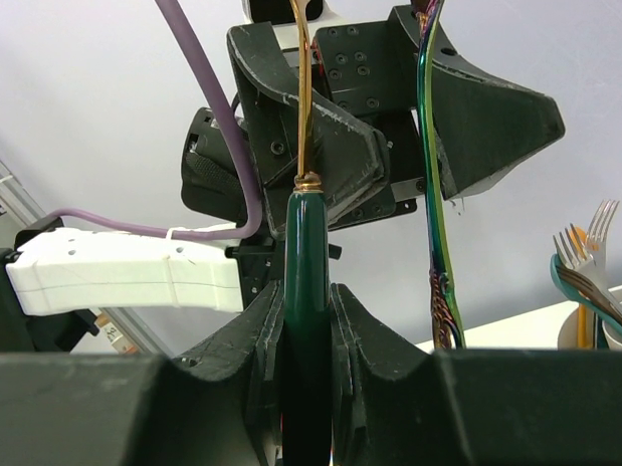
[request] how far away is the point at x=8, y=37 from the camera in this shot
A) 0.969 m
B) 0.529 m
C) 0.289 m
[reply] B
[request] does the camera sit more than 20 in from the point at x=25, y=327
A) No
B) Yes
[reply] A
